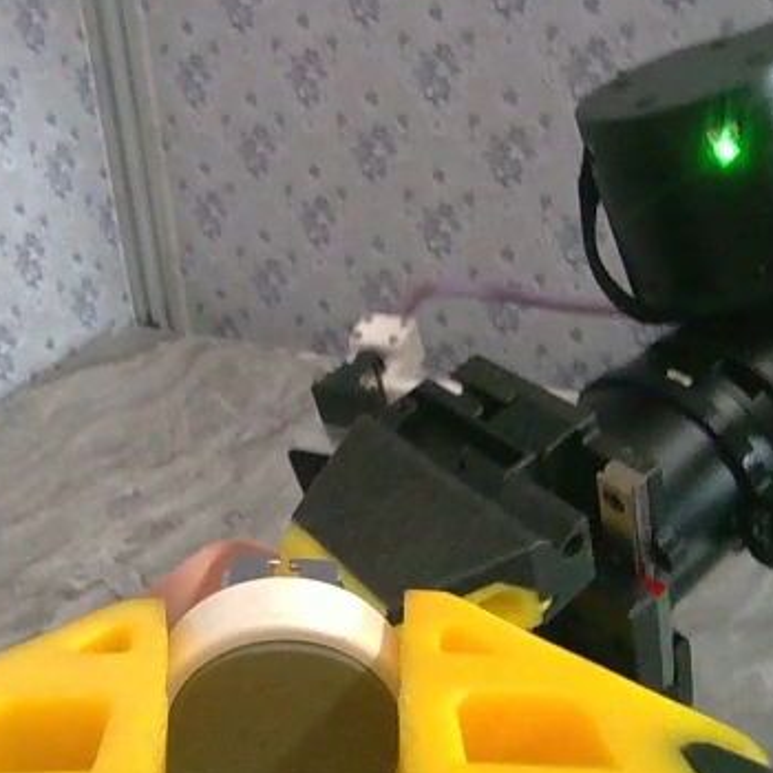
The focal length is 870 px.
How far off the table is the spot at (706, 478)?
Its height is 7.8 inches.
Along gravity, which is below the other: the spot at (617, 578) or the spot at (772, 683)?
It's the spot at (772, 683).
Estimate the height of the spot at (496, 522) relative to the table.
Its height is 8.6 inches.
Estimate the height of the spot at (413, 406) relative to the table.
It's 8.7 inches up.
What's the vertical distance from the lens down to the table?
It's 13.1 inches up.
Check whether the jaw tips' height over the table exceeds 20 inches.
no
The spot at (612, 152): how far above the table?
Its height is 10.8 inches.
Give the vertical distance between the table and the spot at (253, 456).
Its height is 0.0 inches.
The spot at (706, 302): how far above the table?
It's 9.2 inches up.
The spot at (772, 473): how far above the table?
Its height is 7.7 inches.
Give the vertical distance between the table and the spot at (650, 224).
It's 10.1 inches up.
